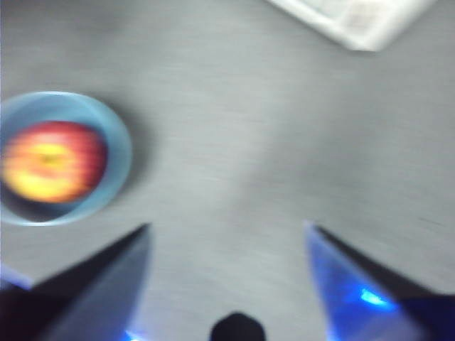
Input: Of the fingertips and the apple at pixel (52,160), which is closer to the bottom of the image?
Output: The fingertips are closer to the bottom edge than the apple at pixel (52,160).
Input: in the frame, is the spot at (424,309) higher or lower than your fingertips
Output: The spot at (424,309) is lower in the frame.
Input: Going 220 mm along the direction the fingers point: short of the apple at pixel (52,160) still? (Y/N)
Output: N
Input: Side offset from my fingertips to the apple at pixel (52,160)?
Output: It comes to 15.0 cm to the left.
